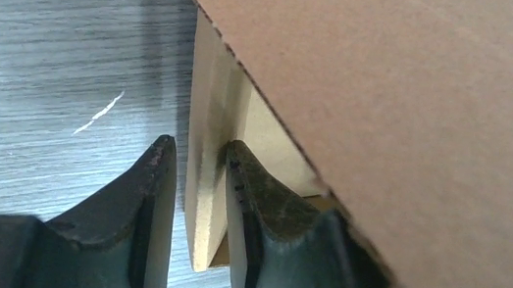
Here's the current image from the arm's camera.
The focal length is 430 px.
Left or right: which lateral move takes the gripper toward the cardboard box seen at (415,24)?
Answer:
right
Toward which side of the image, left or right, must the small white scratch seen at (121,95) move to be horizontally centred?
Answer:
right
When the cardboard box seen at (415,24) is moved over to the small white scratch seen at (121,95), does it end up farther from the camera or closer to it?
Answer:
farther
